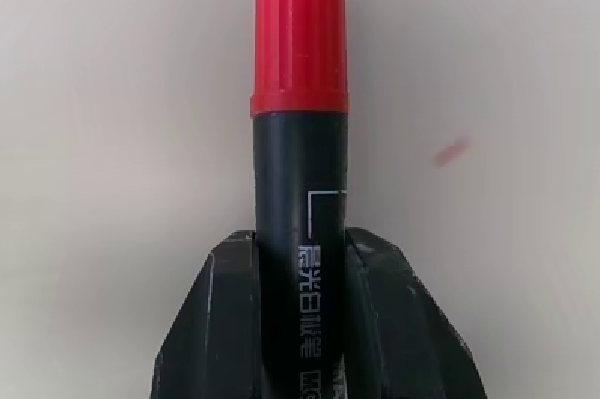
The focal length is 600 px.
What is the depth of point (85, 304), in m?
0.143
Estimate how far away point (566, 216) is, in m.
0.163
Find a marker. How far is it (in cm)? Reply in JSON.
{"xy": [299, 101], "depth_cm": 11.2}
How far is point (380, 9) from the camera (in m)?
0.153
